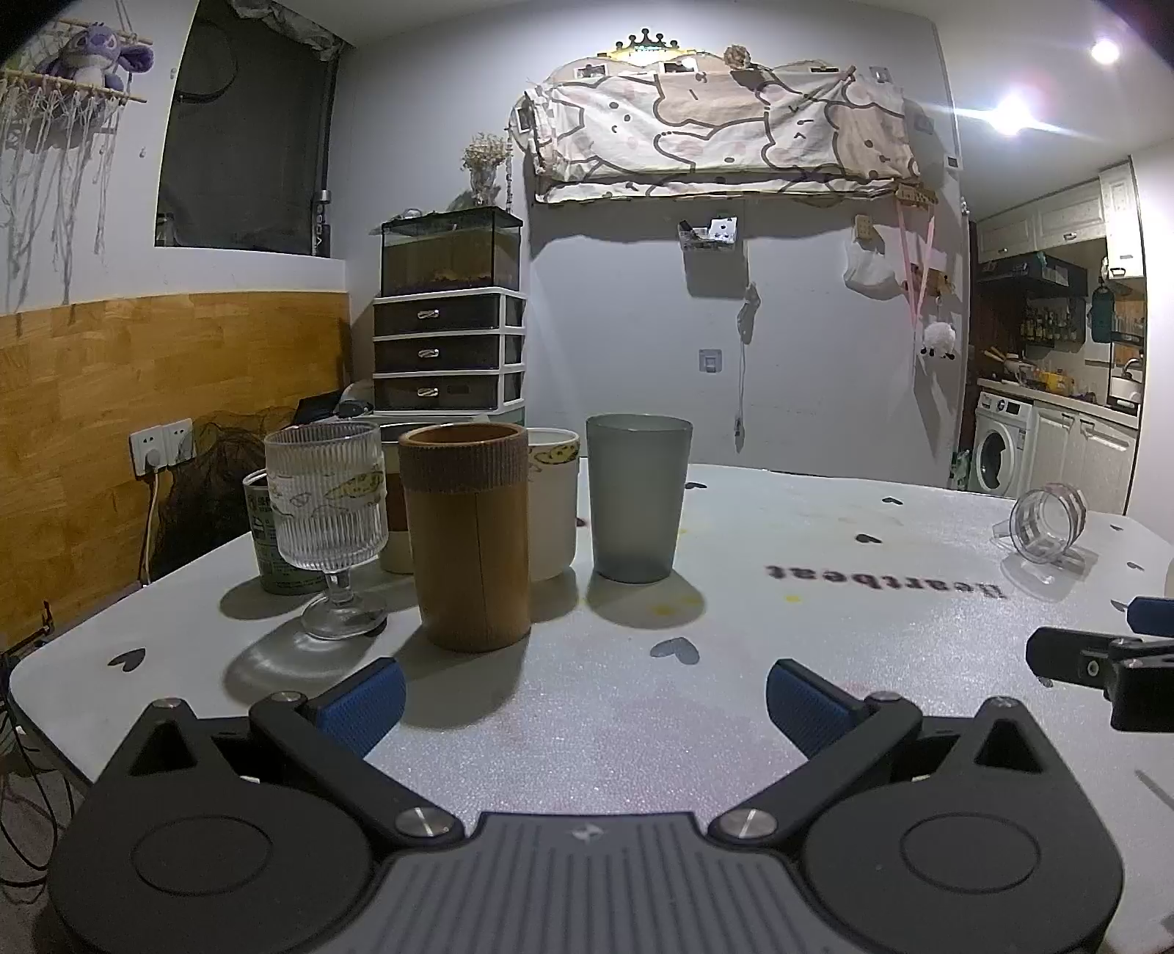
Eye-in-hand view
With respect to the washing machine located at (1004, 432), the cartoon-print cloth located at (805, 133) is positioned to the left in the frame.
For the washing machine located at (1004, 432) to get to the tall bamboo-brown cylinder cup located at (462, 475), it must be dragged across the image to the left.
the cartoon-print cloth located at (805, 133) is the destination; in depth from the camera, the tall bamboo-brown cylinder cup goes farther
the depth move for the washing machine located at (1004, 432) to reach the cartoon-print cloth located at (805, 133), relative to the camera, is closer
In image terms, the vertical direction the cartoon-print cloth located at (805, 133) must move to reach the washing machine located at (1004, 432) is down.
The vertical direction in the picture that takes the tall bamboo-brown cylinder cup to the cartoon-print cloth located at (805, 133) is up.
